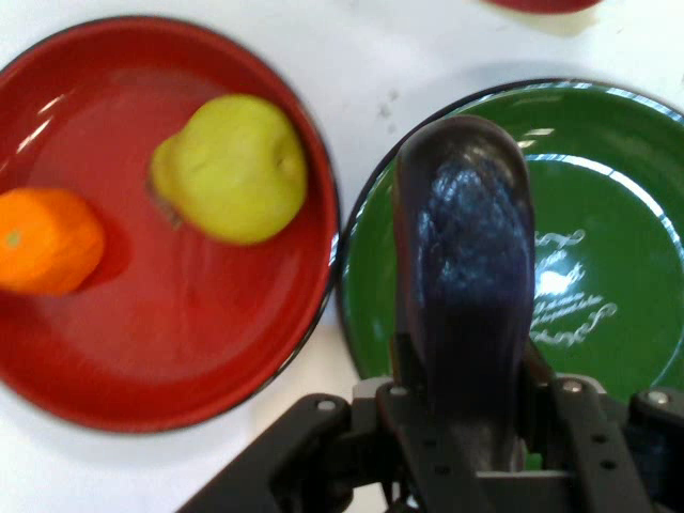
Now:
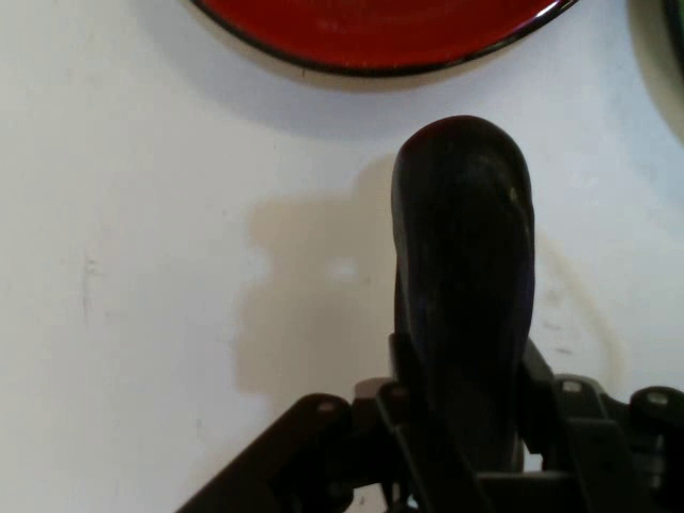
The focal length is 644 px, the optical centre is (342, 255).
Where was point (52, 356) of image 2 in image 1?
out of view
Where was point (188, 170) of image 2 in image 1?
out of view
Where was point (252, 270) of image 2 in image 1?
out of view
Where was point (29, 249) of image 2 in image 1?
out of view
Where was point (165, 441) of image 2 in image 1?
out of view
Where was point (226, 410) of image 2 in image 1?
out of view
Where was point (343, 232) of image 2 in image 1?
out of view
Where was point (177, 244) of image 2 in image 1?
out of view
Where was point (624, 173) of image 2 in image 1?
hidden
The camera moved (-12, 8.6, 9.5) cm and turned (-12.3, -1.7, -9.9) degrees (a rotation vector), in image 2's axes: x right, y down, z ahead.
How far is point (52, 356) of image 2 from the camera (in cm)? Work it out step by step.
Match in image 1: out of view, so can't triangulate
Depth by eye ≈ 35.0 cm
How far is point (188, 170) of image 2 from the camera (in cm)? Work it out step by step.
Match in image 1: out of view, so can't triangulate
Depth by eye ≈ 32.8 cm
